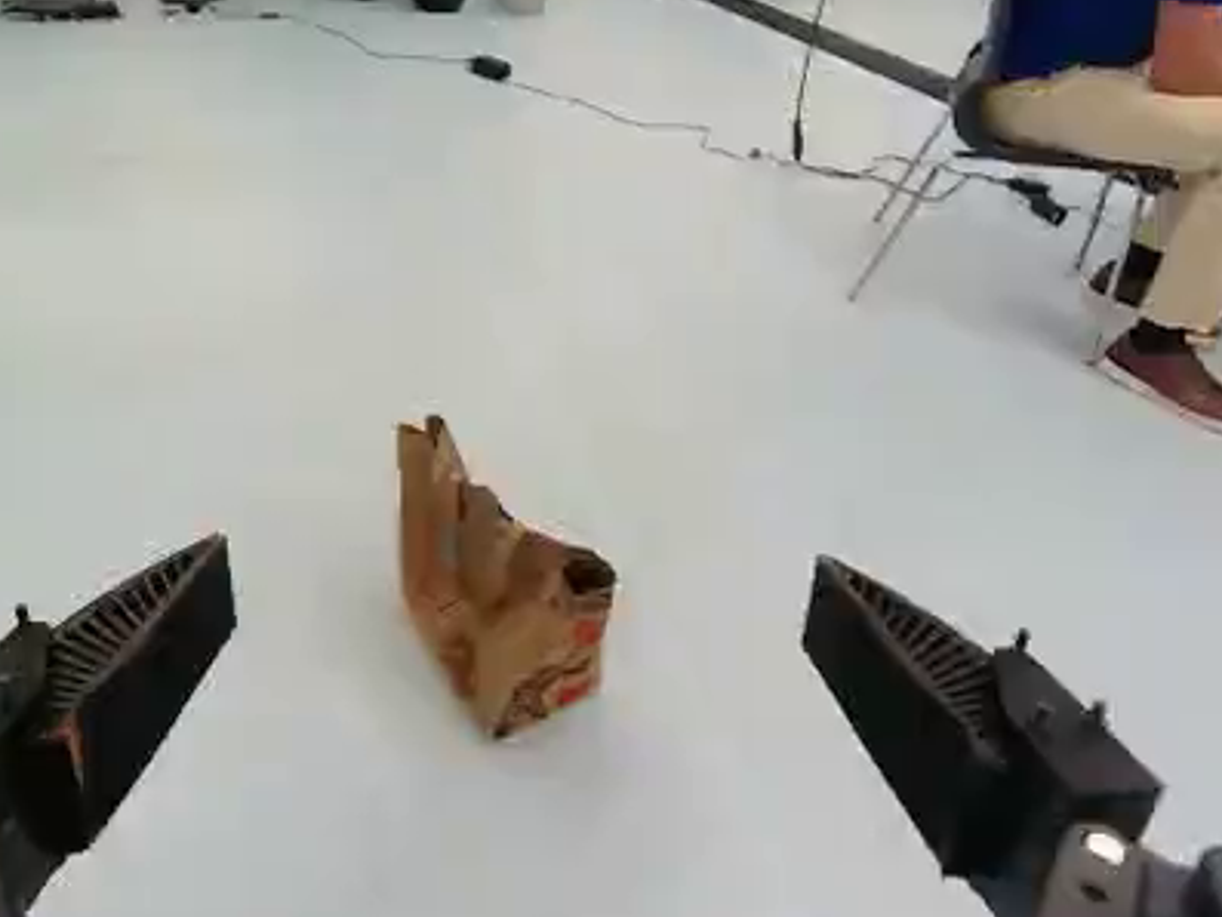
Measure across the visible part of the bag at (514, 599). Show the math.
Actual span ≈ 43.5 cm
Edges: (410, 424), (574, 699)
Apparent span = √((574 - 410)² + (699 - 424)²) = 320 px
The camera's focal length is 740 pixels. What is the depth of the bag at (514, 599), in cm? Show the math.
Depth = focal length · actual span / apparent span = 740 · 43.5 / 320 = 100.6 cm
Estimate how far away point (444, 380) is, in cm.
158.6
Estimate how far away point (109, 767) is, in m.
0.13
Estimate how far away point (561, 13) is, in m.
4.03
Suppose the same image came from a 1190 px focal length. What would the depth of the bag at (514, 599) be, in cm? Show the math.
Depth = focal length · actual span / apparent span = 1190 · 43.5 / 320 = 161.8 cm
